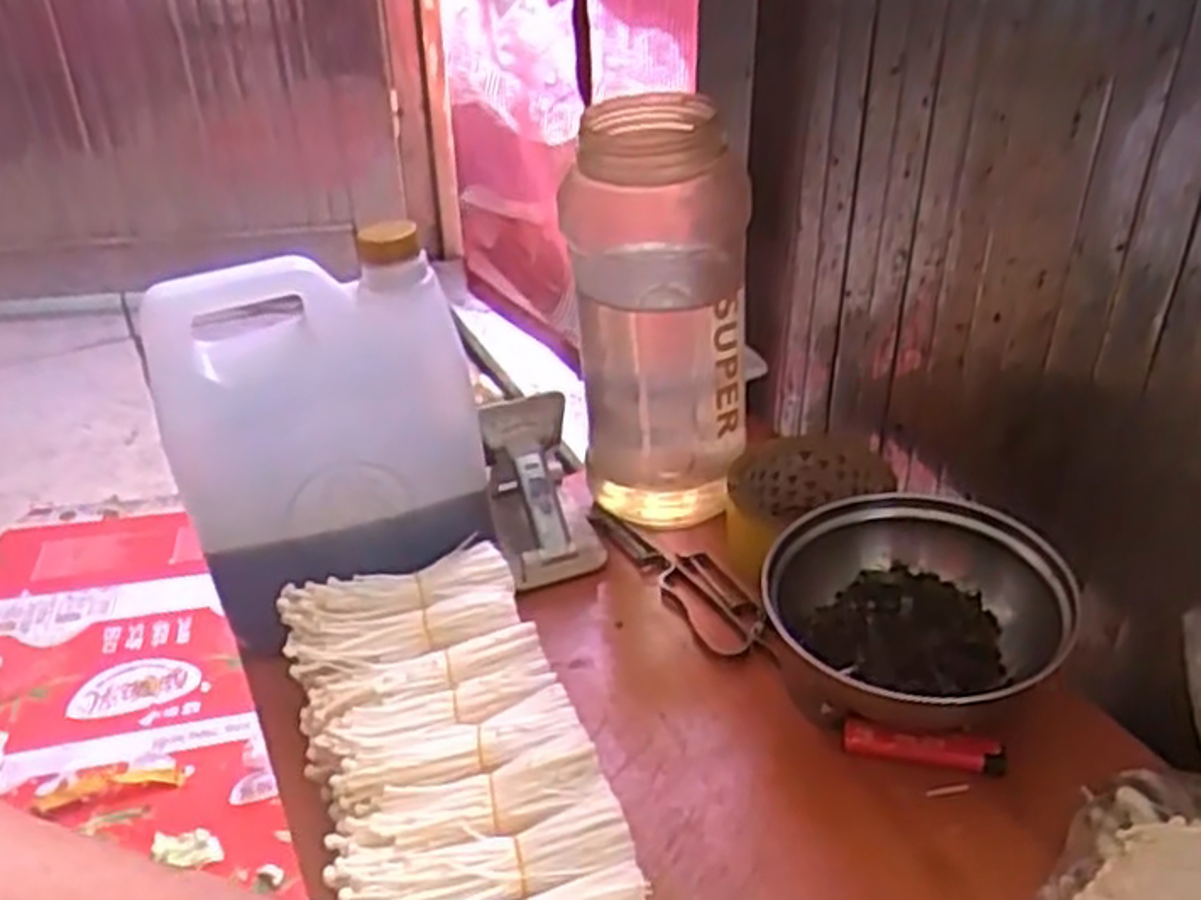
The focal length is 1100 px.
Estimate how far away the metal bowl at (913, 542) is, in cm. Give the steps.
Edge pixels: (763, 607), (1080, 607)
Real size ~ 16.8 cm
Size in the image = 1080 - 763 = 317 px
Distance = focal length * real size / size in the image = 1100 * 16.8 / 317 = 58.3 cm
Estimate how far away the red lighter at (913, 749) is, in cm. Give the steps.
Edge pixels: (841, 733), (1006, 759)
Real size ~ 8.2 cm
Size in the image = sqrt((1006 - 841)**2 + (759 - 733)**2) = 167 px
Distance = focal length * real size / size in the image = 1100 * 8.2 / 167 = 54.0 cm
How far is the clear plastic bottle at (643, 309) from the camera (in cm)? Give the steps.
Edge pixels: (654, 92), (654, 528)
Real size ~ 26.5 cm
Size in the image = 528 - 92 = 436 px
Distance = focal length * real size / size in the image = 1100 * 26.5 / 436 = 66.9 cm
